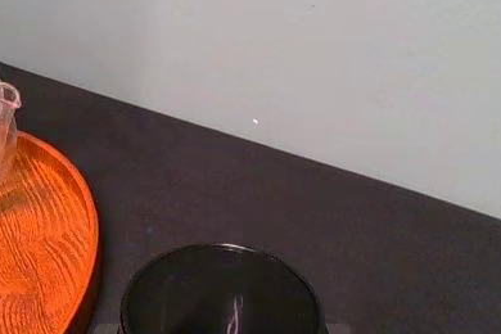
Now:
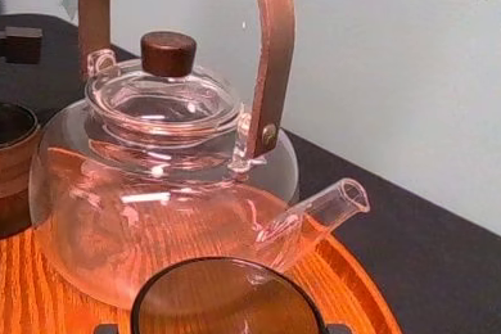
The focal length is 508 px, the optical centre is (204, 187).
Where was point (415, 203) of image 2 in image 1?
[163, 121]
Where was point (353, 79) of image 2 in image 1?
[99, 22]
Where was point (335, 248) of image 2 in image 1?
[59, 160]
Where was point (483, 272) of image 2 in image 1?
[205, 162]
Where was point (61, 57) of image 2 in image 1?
out of view
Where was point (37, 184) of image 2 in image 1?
out of view
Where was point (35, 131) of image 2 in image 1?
out of view
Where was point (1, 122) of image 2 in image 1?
out of view
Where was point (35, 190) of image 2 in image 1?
out of view
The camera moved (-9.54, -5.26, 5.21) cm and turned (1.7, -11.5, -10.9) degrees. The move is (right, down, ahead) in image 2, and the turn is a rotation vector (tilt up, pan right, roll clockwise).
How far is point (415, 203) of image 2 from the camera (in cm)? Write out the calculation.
In image 1: (163, 121)
Lens distortion: small
Corrected for the turn = (163, 121) rotated by (-1.7, 11.5, 10.9) degrees = (277, 139)
Shift in x = 277 - 415 = -138 px
Pixels from centre = 277 - 204 = 73 px
Depth = (focal length * move right - pixels from centre * move ahead) / shift = (508 * (-9.54) - 73 * 5.21) / (-138) = (-4846.32 - 380.33) / (-138) = -5226.65 / (-138) = 37.9 cm
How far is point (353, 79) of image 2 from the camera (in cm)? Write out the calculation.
In image 1: (99, 22)
Lens distortion: small
Corrected for the turn = (99, 22) rotated by (-1.7, 11.5, 10.9) degrees = (233, 34)
Shift in x = 233 - 353 = -120 px
Pixels from centre = 233 - 204 = 29 px
Depth = (focal length * move right - pixels from centre * move ahead) / shift = (508 * (-9.54) - 29 * 5.21) / (-120) = (-4846.32 - 151.09) / (-120) = -4997.41 / (-120) = 41.6 cm
